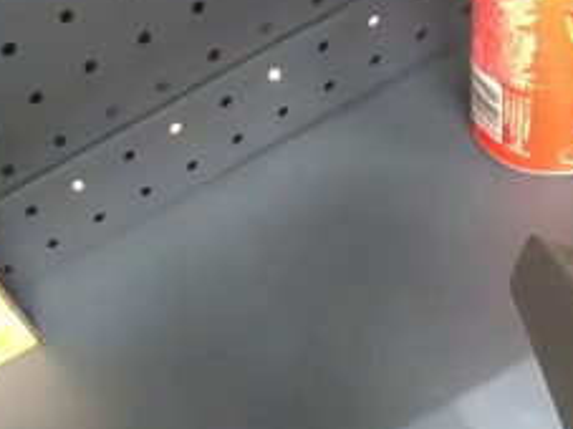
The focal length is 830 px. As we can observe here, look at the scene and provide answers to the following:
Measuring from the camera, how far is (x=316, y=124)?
42.5cm

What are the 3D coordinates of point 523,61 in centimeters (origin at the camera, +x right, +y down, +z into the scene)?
(8.5, -5.5, 34.0)

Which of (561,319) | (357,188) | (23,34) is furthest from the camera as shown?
(357,188)

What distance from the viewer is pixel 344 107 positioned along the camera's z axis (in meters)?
0.427

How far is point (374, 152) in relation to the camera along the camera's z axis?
1.339ft

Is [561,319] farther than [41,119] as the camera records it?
No

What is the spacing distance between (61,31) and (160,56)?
0.047 metres

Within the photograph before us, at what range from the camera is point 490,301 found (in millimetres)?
349

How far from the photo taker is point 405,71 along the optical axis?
1.423 ft

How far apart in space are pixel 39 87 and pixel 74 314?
107mm

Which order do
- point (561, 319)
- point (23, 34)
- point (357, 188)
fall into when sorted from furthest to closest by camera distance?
1. point (357, 188)
2. point (23, 34)
3. point (561, 319)

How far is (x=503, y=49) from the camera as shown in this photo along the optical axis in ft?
1.121

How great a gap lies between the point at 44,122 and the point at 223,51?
0.083m

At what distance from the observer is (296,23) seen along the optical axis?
380mm

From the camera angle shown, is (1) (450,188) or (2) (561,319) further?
(1) (450,188)

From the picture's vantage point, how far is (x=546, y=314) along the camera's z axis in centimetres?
12.4

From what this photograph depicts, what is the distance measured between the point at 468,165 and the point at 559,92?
0.189 feet

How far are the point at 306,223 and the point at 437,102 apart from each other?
0.089 meters

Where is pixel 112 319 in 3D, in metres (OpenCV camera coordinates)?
(-0.079, 0.047, 0.371)

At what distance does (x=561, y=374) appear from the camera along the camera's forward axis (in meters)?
0.119

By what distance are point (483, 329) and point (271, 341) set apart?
3.24 inches

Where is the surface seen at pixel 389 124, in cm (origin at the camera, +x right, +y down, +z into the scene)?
(4.6, -4.1, 41.7)
